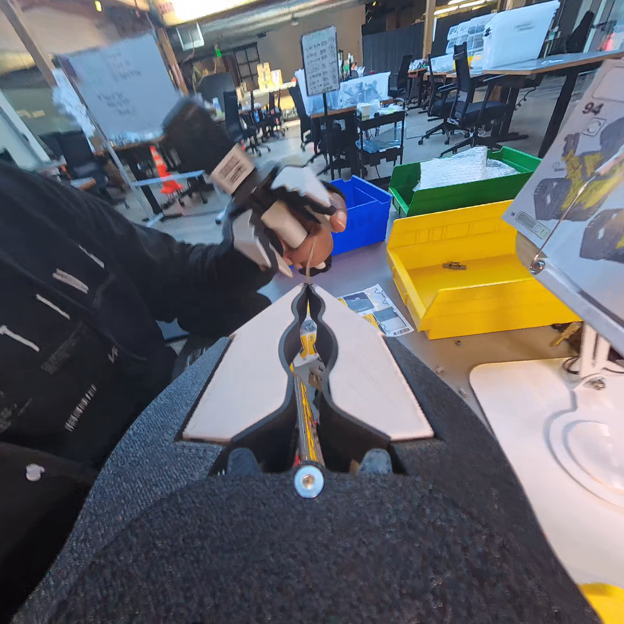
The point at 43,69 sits 4.31m from the camera.
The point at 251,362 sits 0.08m from the camera.
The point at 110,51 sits 2.12m from the camera.
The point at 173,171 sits 3.56m from the camera.
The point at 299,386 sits 0.32m from the camera.
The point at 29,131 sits 4.42m from the camera.
